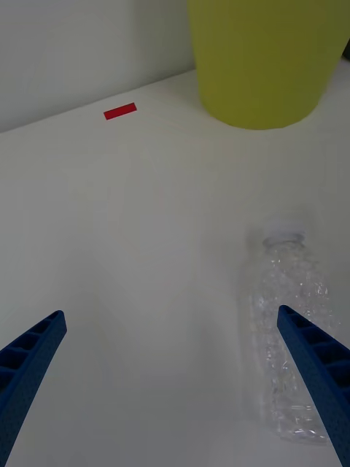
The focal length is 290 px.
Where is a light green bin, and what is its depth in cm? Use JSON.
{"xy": [266, 66], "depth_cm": 28.1}
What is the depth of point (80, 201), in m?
0.33
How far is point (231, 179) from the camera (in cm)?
32.7
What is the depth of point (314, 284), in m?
0.25
